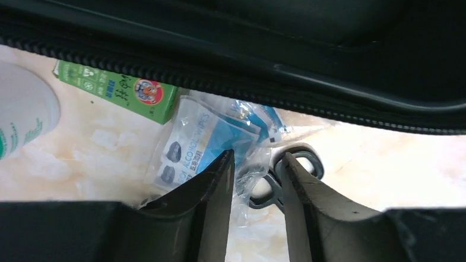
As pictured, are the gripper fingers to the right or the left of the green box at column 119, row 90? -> Right
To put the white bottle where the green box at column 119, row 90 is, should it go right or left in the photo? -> Right
